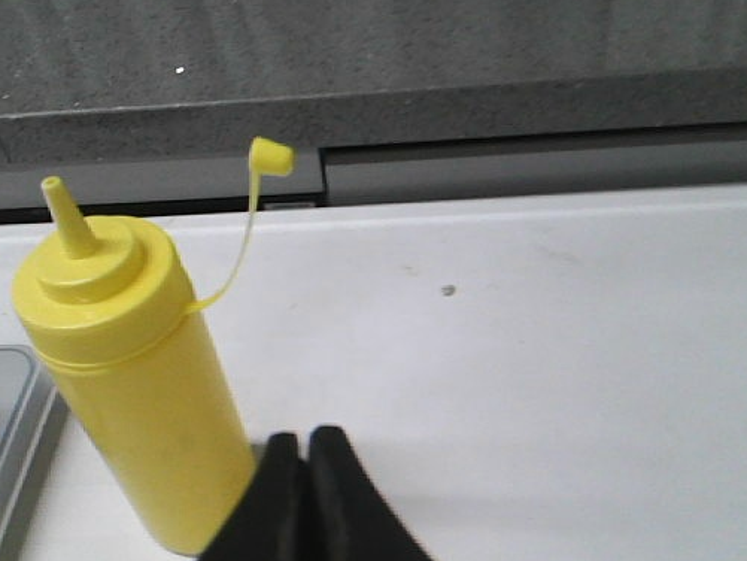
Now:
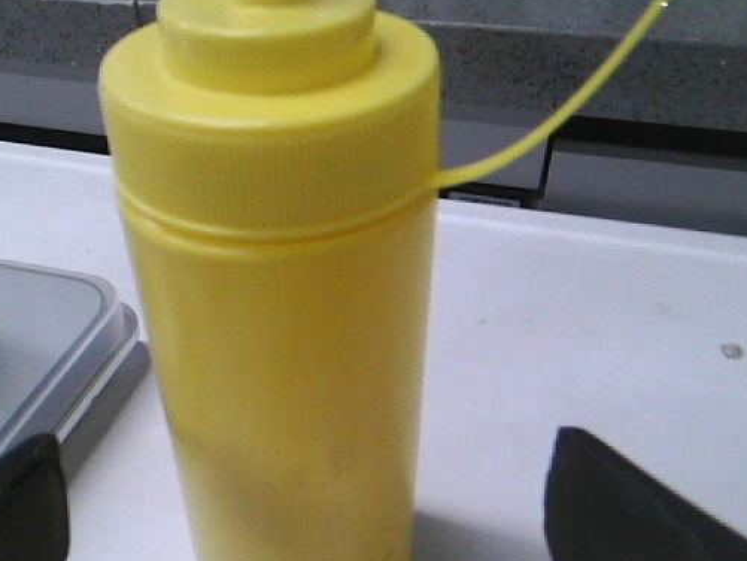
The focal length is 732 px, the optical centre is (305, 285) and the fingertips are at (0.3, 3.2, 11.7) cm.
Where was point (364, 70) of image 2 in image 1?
[138, 275]
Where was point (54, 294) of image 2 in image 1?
out of view
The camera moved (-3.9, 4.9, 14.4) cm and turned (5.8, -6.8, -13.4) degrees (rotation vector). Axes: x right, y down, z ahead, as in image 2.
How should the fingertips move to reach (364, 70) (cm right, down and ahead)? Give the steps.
Same point in image 1: (138, 275)
Lens distortion: small
Without the rotation = (138, 275) rotated by (-5.8, 6.8, 13.4) degrees = (225, 320)
Disparity in y = 320 - 70 = 250 px
Pixels from centre = 320 - 285 = 35 px
Depth = (focal length * move down - pixels from centre * move ahead) / disparity = (732 * 4.9 - 35 * 14.4) / 250 = (3586.8 - 504) / 250 = 3082.8 / 250 = 12.3 cm
Right of the camera = (x - centre x) * depth / focal length = (364 - 305) * 12.3 / 732 = 1.0 cm
Down from the camera = (y - centre y) * depth / focal length = (70 - 285) * 12.3 / 732 = -3.6 cm
From the fingertips = (right, down, depth) - fingertips = (1.0, -3.6, 12.3) - (0.3, 3.2, 11.7) = (0.7, -6.8, 0.6) cm
Would closing now pinch that exact spot? no
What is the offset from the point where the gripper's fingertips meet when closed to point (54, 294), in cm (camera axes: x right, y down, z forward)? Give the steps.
Same point in image 1: out of view, so can't triangulate
Depth: about 28.8 cm
Right of the camera = (x - centre x) * depth / focal length = (54 - 305) * 28.8 / 732 = -9.9 cm
Down from the camera = (y - centre y) * depth / focal length = (294 - 285) * 28.8 / 732 = 0.4 cm
From the fingertips = (right, down, depth) - fingertips = (-9.9, 0.4, 28.8) - (0.3, 3.2, 11.7) = (-10.2, -2.8, 17.1) cm
Would closing now pinch that exact spot? no
